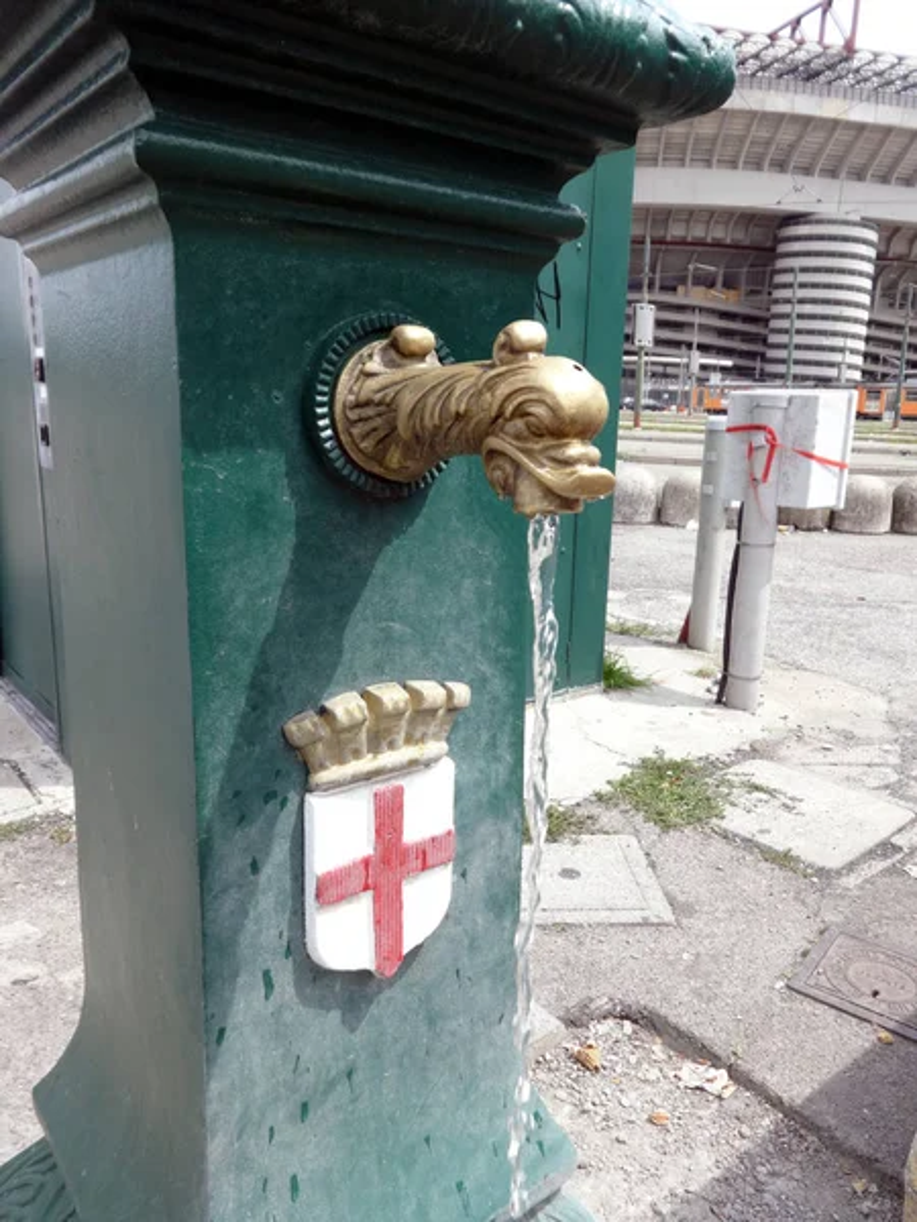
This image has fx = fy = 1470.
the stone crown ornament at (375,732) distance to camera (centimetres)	109.6
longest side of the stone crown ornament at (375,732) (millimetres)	132
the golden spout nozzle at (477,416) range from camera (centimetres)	100.4
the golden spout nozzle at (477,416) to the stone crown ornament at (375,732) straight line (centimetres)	25.3
